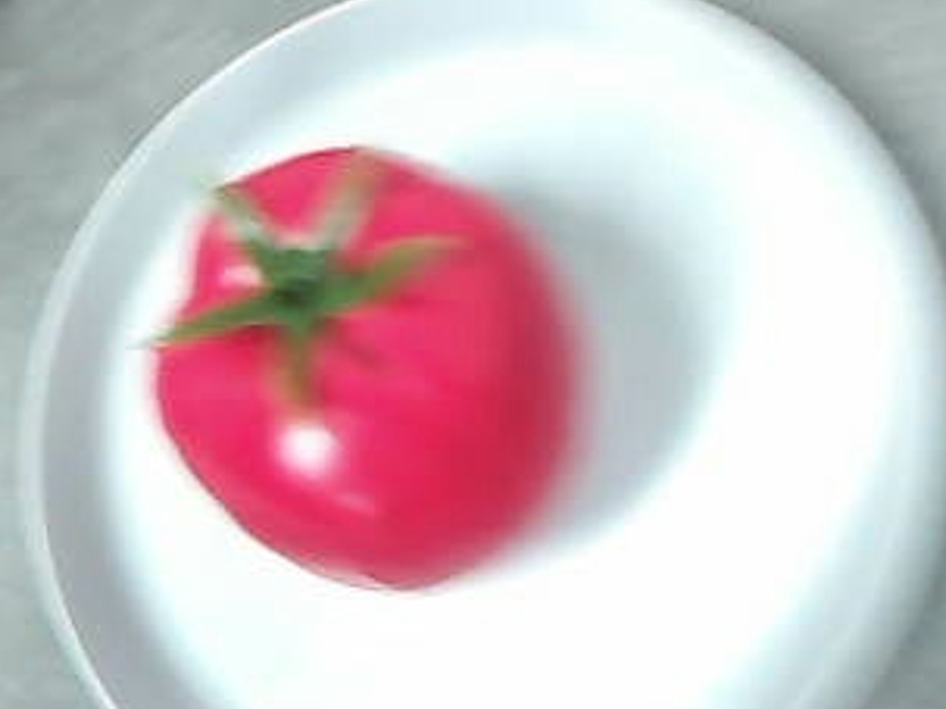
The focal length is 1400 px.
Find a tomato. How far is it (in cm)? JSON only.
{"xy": [369, 348], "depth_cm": 23.2}
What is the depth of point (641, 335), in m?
0.279
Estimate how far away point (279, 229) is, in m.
0.246
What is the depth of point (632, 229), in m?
0.285
